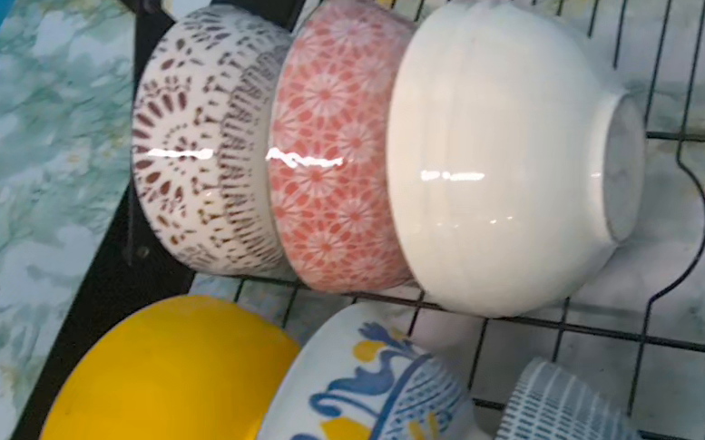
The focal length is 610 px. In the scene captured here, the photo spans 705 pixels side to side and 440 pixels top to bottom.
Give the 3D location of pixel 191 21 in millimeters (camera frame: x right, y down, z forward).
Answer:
(-58, -72, 287)

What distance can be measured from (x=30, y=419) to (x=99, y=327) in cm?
4.7

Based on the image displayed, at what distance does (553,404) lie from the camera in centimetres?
16.4

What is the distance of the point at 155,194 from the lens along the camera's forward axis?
0.934ft

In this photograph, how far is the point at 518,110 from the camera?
7.79 inches

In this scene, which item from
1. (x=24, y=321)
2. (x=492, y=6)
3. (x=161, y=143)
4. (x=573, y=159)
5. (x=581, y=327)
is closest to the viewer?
(x=573, y=159)

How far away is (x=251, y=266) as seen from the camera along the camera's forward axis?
1.006ft

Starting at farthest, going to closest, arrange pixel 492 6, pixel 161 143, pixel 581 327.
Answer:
pixel 161 143 > pixel 581 327 > pixel 492 6

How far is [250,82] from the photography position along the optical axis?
10.98 inches

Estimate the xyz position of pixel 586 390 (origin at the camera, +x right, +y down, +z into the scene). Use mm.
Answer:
(73, 50, 176)

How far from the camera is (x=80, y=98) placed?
1.756 feet

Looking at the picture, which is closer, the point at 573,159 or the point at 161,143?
the point at 573,159

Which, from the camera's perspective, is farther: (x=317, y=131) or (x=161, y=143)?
(x=161, y=143)

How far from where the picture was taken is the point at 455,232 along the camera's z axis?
0.671ft

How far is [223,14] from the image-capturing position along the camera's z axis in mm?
292

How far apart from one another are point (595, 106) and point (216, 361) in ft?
0.521

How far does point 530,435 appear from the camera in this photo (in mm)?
154

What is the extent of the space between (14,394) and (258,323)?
0.794 ft

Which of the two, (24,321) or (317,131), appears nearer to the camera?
(317,131)

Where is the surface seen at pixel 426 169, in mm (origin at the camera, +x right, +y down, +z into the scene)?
(26, -15, 203)

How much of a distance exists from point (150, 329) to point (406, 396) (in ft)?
0.346

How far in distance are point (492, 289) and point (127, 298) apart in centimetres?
20.6

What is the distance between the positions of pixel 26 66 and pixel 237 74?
0.371 m
